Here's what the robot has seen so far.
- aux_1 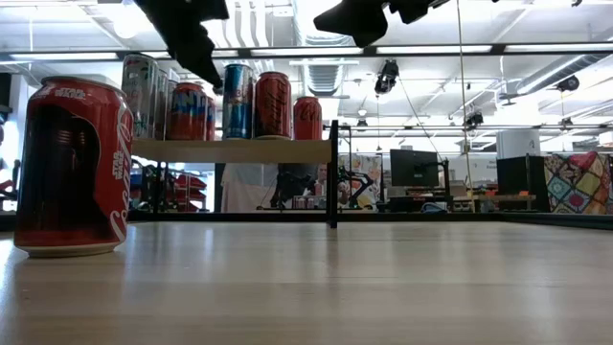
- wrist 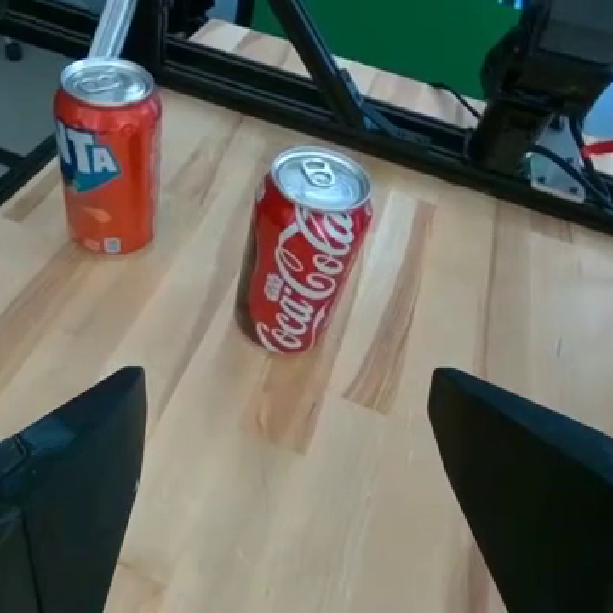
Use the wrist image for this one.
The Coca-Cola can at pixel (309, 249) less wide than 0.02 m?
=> nope
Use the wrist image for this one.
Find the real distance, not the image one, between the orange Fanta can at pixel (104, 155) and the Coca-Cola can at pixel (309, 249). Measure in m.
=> approximately 0.139 m
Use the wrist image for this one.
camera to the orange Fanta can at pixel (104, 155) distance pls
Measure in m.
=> approximately 0.332 m
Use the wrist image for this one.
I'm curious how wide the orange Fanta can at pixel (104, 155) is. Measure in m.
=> approximately 0.062 m
